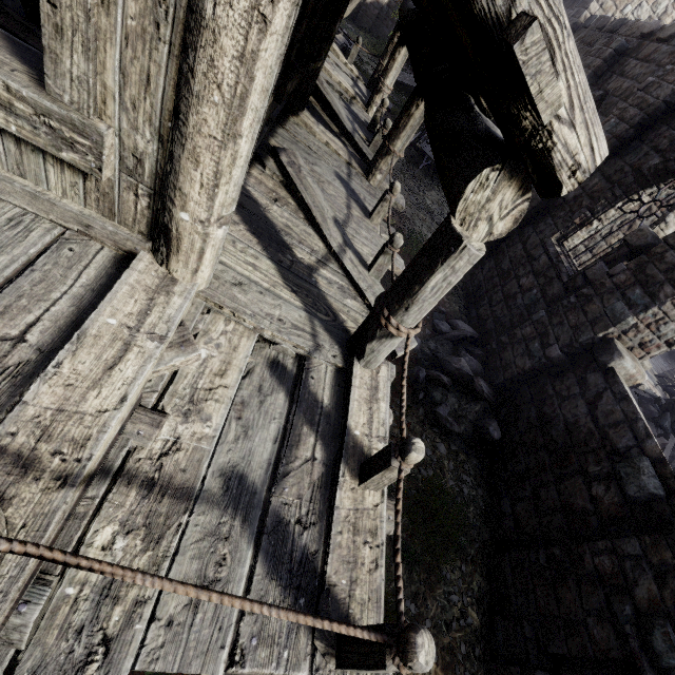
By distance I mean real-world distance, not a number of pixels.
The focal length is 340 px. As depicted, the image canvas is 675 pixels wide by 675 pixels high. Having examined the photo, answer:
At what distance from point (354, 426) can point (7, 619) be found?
2.39m

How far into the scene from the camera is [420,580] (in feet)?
17.1

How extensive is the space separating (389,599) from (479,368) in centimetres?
535

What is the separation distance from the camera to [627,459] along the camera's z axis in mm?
5340

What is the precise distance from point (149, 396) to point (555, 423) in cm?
715

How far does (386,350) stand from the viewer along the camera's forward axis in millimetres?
3443

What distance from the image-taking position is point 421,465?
646 centimetres

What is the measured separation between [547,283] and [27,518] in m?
10.1

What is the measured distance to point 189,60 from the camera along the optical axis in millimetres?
1751

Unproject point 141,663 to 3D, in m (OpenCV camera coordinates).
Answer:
(-1.04, 1.73, 1.79)

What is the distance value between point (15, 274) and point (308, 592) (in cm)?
293

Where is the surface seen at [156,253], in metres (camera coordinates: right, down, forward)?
(-1.44, -0.67, 2.68)

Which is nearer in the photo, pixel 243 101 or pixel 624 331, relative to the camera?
pixel 243 101

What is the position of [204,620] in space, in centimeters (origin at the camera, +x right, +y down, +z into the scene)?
(-79, 168, 200)

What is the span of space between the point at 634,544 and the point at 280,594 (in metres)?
5.11

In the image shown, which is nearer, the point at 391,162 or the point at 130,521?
the point at 130,521

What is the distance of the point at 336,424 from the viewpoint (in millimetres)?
3236

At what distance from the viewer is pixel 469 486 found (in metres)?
6.87

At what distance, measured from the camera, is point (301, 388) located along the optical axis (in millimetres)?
3223

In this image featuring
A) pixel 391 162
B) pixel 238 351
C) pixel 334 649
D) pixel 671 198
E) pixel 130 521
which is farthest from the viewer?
pixel 671 198

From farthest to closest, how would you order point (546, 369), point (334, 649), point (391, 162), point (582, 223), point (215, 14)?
1. point (582, 223)
2. point (546, 369)
3. point (391, 162)
4. point (334, 649)
5. point (215, 14)

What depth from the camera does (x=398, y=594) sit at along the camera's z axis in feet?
6.64
